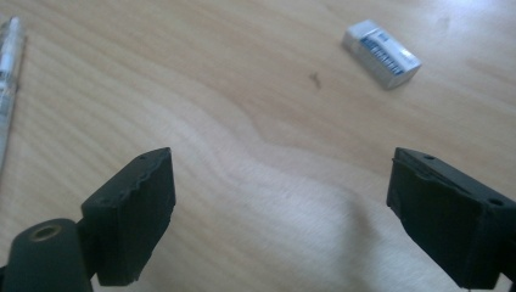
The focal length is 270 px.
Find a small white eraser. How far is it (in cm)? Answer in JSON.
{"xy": [391, 63], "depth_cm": 14.0}
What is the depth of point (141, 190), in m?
0.071
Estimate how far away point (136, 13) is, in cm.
18.2
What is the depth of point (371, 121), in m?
0.138
